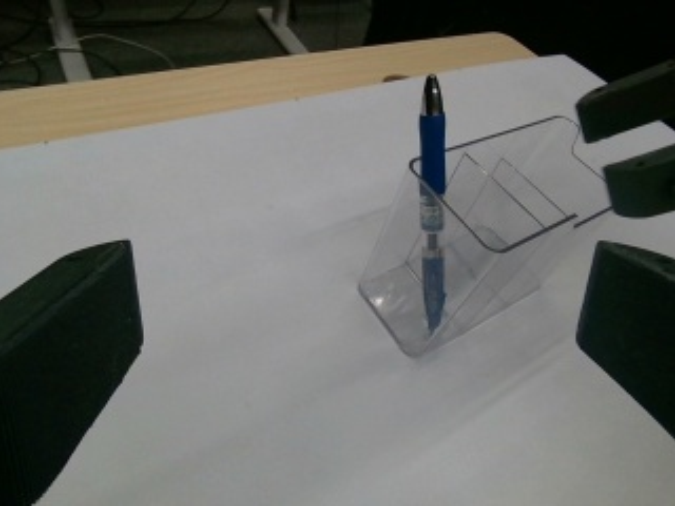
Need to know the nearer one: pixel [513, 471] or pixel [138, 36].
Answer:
pixel [513, 471]
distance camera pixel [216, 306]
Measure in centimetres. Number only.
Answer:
25.5
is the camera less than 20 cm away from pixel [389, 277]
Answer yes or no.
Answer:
no
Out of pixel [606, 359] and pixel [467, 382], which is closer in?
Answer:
pixel [606, 359]
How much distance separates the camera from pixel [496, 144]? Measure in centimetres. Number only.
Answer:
25.1
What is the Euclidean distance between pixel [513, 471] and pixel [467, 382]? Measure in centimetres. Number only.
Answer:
4.9
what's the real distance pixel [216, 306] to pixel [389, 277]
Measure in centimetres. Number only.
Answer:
9.8
